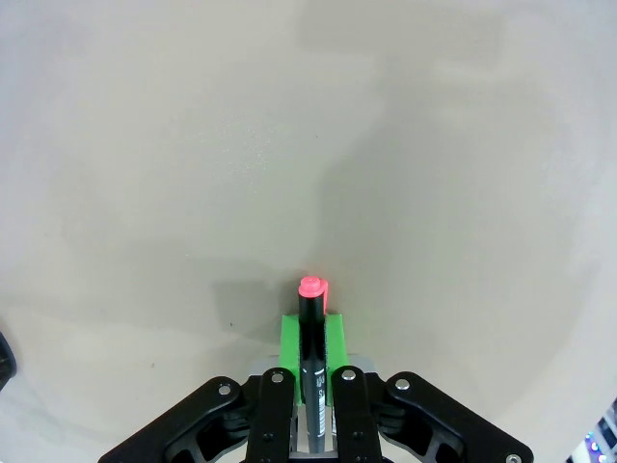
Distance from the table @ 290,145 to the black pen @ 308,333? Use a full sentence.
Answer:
distance from the black pen @ 308,333 to the table @ 290,145 is roughly 7.4 centimetres
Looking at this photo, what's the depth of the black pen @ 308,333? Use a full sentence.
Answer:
The camera sees the black pen @ 308,333 at a depth of 13.7 centimetres.
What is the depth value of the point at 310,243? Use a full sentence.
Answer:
From the viewpoint of this photo, the point at 310,243 is 14.4 centimetres away.
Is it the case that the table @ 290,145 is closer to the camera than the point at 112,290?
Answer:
yes
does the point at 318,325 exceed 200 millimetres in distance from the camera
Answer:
no
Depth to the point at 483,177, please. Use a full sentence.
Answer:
Looking through the camera, the point at 483,177 is about 13.1 centimetres away.
